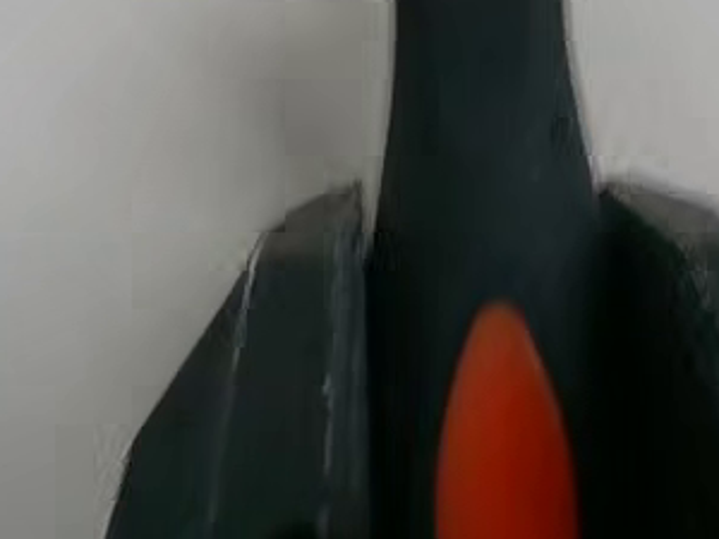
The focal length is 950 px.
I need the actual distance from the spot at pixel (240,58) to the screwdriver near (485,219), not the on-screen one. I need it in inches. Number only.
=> 1.9
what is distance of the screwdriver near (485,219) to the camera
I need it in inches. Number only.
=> 3.0
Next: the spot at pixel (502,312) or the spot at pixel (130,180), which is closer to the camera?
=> spot at pixel (502,312)
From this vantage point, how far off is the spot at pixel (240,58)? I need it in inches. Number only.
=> 4.4
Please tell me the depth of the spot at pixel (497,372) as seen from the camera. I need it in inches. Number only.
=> 2.9
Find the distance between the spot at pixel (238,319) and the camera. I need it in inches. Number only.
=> 2.7
